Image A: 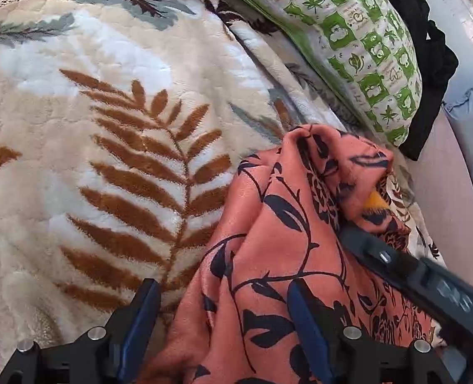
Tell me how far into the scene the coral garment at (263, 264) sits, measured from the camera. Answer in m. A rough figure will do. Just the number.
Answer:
0.12
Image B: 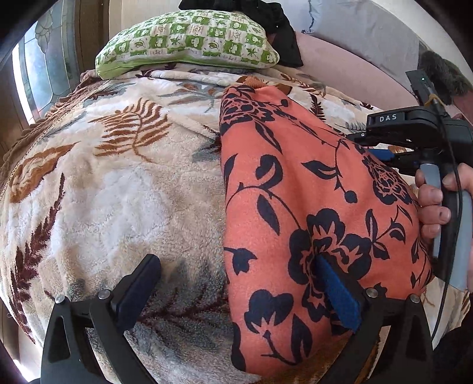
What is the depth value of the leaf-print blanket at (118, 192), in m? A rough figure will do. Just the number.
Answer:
0.13
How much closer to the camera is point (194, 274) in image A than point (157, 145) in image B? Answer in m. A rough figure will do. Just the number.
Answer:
0.05
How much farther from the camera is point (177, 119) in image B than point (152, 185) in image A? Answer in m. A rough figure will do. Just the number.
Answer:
0.07
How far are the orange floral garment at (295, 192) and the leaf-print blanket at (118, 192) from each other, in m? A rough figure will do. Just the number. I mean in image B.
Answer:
0.14
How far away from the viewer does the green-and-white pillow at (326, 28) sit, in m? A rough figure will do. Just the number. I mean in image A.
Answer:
0.26
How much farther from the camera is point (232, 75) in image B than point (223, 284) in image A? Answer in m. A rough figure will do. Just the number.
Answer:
0.23
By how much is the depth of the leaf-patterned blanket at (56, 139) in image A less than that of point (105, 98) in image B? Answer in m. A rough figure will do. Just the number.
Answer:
0.16
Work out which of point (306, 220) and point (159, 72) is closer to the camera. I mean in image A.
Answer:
point (306, 220)
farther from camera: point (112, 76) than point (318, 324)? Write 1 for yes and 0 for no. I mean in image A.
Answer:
1
